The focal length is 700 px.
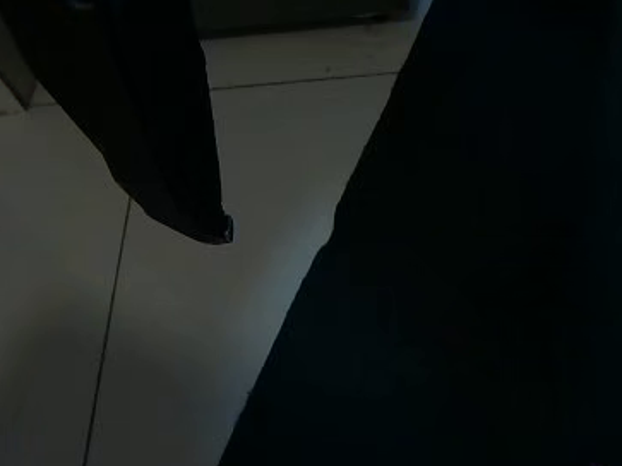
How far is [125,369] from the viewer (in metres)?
0.88

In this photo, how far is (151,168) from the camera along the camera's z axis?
0.09m

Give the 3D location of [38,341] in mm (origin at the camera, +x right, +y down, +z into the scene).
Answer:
(-341, 139, 902)

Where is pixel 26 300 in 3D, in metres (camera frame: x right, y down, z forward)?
(-0.356, 0.087, 0.907)

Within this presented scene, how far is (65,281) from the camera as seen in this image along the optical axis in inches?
35.64

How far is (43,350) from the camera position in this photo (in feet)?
2.95

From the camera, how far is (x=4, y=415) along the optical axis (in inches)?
35.11

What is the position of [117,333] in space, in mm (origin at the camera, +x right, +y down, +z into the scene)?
(-241, 127, 892)

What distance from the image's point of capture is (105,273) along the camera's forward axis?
0.90m

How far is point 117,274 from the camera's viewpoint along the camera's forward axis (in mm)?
906

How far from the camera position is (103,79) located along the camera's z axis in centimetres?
7.9

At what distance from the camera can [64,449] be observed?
2.889ft
